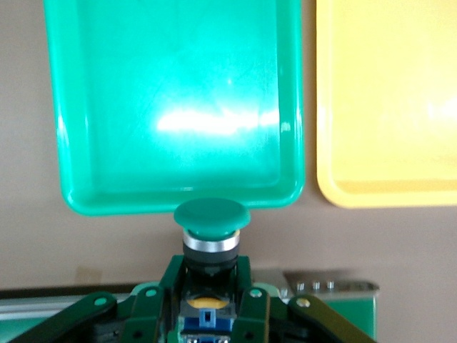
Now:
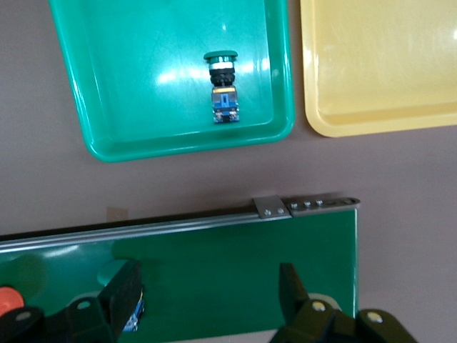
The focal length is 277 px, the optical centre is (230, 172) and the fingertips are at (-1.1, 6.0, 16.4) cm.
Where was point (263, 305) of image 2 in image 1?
out of view
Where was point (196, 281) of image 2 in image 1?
out of view
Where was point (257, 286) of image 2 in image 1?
out of view
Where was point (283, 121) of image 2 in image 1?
[291, 185]
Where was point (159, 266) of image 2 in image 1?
out of view
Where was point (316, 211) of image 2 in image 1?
[327, 297]
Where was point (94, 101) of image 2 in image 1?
[80, 145]
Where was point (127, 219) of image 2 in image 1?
[99, 283]
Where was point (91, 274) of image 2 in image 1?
out of view
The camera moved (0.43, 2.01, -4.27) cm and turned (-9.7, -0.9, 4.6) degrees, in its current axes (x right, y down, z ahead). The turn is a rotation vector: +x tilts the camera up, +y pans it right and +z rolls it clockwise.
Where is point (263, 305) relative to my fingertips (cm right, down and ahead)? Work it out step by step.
Match in image 1: out of view, so can't triangulate
Depth by eye ≈ 33.5 cm
Right of the camera = (x - centre x) · depth / focal length = (263 - 230) · 33.5 / 277 = 4.0 cm
Down from the camera = (y - centre y) · depth / focal length = (305 - 172) · 33.5 / 277 = 16.1 cm
From the fingertips = (right, down, depth) - fingertips = (4.0, 16.1, 33.5) - (-1.1, 6.0, 16.4) = (5.1, 10.1, 17.1) cm
Is that point where the fingertips would close? no
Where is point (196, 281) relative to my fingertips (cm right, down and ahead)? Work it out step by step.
Match in image 1: out of view, so can't triangulate
Depth by eye ≈ 32.4 cm
Right of the camera = (x - centre x) · depth / focal length = (196 - 230) · 32.4 / 277 = -4.0 cm
Down from the camera = (y - centre y) · depth / focal length = (281 - 172) · 32.4 / 277 = 12.7 cm
From the fingertips = (right, down, depth) - fingertips = (-4.0, 12.7, 32.4) - (-1.1, 6.0, 16.4) = (-2.9, 6.7, 16.0) cm
Is that point where the fingertips would close? no
